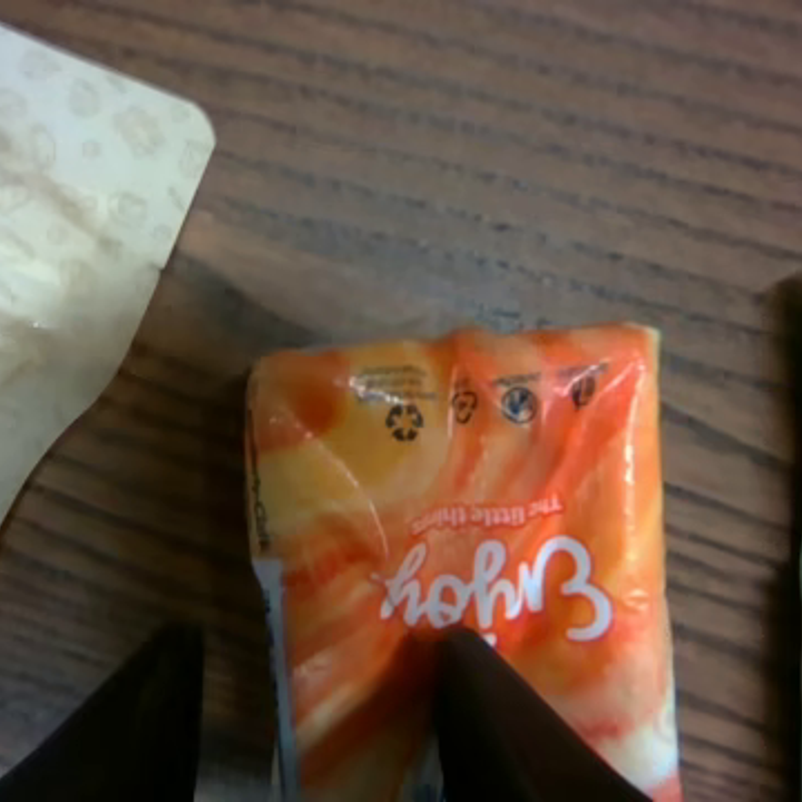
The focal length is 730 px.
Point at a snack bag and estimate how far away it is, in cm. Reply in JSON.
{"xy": [457, 486], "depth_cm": 8.6}
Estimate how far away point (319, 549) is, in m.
0.085
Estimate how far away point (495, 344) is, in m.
0.089
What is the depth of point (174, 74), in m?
0.112
